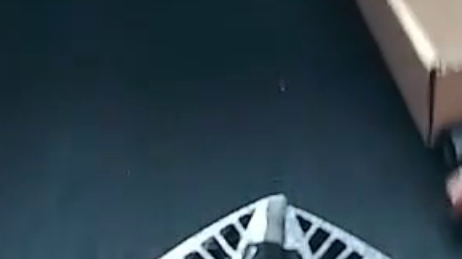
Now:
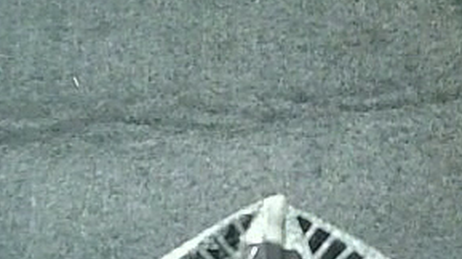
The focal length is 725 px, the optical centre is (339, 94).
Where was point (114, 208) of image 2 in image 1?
out of view
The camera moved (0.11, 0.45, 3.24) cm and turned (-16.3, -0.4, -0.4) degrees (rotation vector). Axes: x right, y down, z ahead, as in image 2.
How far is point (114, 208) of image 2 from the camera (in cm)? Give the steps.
Same point in image 1: out of view, so can't triangulate
Depth ≈ 18.6 cm
